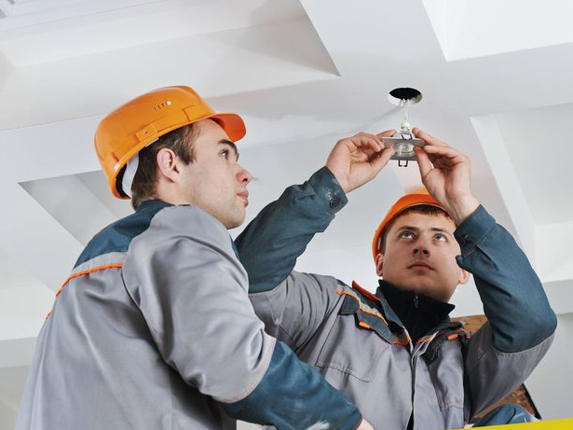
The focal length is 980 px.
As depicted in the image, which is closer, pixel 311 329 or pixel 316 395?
pixel 316 395

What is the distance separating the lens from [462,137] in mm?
3576

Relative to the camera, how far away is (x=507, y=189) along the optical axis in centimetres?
400

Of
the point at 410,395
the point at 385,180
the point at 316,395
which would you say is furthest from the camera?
the point at 385,180

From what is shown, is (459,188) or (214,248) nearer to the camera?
(214,248)

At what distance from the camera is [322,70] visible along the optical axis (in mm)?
3264

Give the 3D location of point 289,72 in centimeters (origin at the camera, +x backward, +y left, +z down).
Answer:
(-328, -1, -48)

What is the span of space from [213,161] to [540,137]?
6.44 ft

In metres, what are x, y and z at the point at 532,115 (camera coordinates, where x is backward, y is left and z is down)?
(-3.85, -0.97, -0.39)

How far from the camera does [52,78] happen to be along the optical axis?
11.8 feet

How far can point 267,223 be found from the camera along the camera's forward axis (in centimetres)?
260

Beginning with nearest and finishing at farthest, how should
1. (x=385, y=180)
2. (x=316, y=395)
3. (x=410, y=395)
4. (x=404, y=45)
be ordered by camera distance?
(x=316, y=395) < (x=410, y=395) < (x=404, y=45) < (x=385, y=180)

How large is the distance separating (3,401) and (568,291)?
432 centimetres

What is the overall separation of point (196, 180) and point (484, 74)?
122 centimetres

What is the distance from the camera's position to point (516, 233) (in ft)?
13.7

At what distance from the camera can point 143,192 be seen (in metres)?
2.43

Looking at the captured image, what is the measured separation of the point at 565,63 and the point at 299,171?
1.44m

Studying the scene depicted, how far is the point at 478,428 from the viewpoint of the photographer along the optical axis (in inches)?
65.8

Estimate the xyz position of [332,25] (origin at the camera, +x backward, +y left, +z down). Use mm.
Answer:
(-3000, -140, -580)

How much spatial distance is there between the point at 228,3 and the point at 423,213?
3.19 ft

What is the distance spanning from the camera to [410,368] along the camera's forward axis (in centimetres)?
258

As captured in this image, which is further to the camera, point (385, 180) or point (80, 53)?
point (385, 180)

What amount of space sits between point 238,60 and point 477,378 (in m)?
1.38
